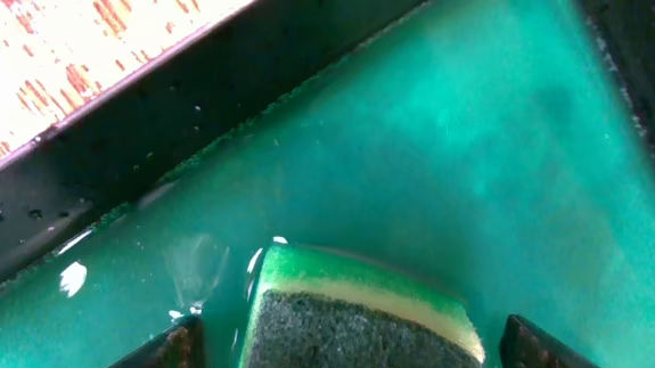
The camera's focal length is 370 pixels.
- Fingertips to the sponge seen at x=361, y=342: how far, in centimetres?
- approximately 1.7 cm
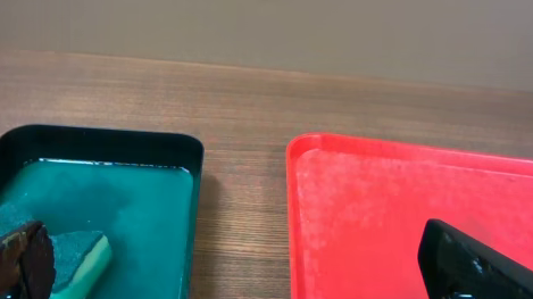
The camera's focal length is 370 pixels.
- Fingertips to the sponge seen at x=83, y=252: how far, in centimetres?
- approximately 19.0 cm
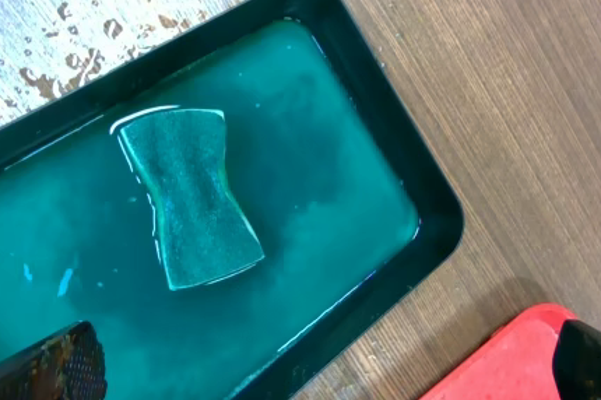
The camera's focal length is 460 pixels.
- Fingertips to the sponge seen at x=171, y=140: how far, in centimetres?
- approximately 16.8 cm
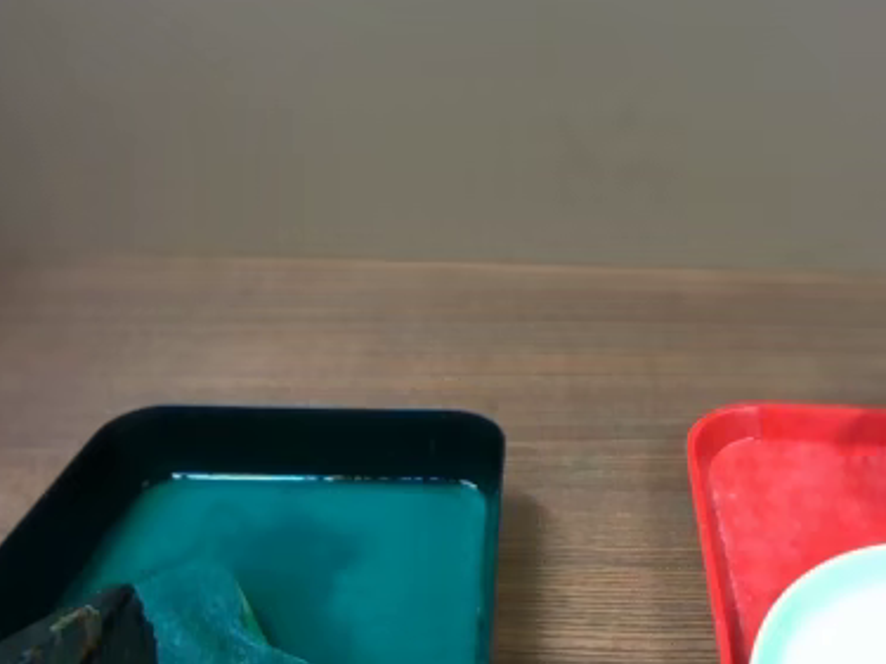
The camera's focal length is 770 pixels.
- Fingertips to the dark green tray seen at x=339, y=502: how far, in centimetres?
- approximately 28.4 cm
